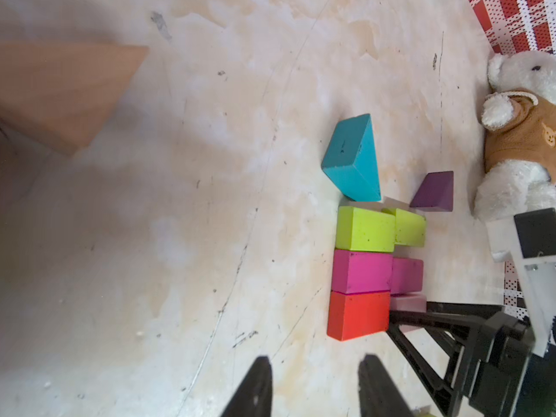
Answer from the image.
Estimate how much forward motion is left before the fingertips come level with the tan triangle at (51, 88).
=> 3 centimeters more.
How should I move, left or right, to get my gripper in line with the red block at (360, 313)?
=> Should be right.
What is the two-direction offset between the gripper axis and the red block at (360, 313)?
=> Go 3 centimeters to the right and 7 centimeters down.
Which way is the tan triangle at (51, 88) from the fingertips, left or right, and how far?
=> Looks like 8 centimeters to the left.
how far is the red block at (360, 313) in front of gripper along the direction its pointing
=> The red block at (360, 313) is 10 centimeters ahead.
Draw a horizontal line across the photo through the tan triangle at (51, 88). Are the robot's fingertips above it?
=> No.
